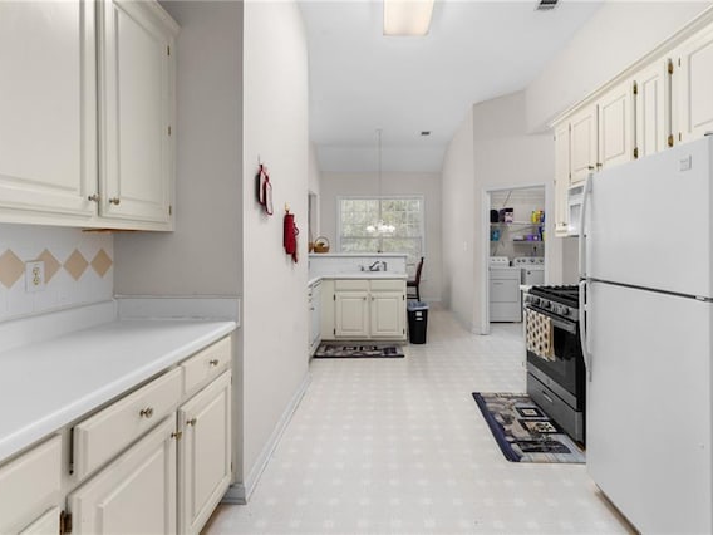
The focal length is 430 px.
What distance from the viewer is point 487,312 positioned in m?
5.97

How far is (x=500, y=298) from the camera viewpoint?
7073 mm

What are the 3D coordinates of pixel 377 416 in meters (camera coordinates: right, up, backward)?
(0.15, -1.07, -3.12)

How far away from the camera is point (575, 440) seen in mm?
2608

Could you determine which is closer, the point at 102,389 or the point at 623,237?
the point at 102,389

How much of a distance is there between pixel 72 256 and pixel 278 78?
164 cm

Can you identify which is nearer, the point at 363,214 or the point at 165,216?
the point at 165,216

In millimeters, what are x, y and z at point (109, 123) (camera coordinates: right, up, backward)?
(-886, 518, -1594)

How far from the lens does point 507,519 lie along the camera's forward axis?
192cm

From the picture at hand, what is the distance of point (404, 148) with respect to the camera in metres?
8.11

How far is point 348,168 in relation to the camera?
28.9ft

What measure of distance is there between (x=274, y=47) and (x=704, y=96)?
244cm

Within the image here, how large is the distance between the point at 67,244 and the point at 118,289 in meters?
0.36

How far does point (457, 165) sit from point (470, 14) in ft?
11.5

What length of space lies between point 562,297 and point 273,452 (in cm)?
202

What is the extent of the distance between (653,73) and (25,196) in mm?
3307

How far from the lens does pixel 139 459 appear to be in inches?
50.7

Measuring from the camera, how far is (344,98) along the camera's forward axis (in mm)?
5623

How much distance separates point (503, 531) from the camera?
1.84m

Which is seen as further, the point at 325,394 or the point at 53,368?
the point at 325,394

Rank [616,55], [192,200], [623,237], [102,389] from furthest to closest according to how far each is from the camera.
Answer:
[616,55] > [192,200] > [623,237] > [102,389]

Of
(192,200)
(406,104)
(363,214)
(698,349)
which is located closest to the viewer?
(698,349)

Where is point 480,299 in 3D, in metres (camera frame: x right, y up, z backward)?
(1.72, -0.44, -5.95)
